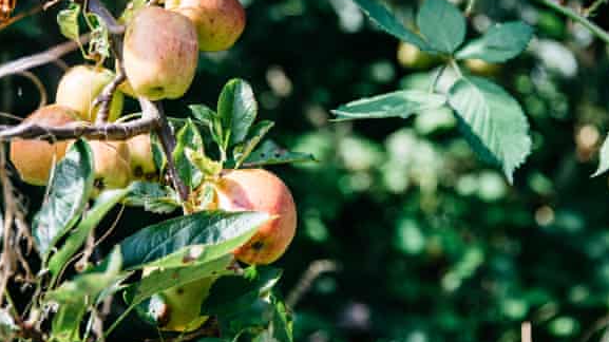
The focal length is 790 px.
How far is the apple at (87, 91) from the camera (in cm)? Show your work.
Edge pixels: (55, 95), (124, 95)
Actual size ≈ 6.0 cm
Apparent size = 124 - 55 = 69 px
Depth = focal length * actual size / apparent size = 790 * 6.0 / 69 = 68.7 cm
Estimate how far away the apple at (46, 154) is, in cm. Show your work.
Edge pixels: (67, 107), (22, 181)
Actual size ≈ 7.2 cm
Apparent size = sqrt((67 - 22)^2 + (181 - 107)^2) = 87 px
Depth = focal length * actual size / apparent size = 790 * 7.2 / 87 = 65.4 cm
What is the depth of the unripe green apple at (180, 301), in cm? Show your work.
Edge pixels: (159, 326), (215, 277)
Actual size ≈ 6.1 cm
Apparent size = sqrt((215 - 159)^2 + (326 - 277)^2) = 74 px
Depth = focal length * actual size / apparent size = 790 * 6.1 / 74 = 65.1 cm
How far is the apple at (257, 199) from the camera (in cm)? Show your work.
Edge pixels: (255, 168), (255, 265)
Actual size ≈ 8.0 cm
Apparent size = 265 - 168 = 97 px
Depth = focal length * actual size / apparent size = 790 * 8.0 / 97 = 65.2 cm
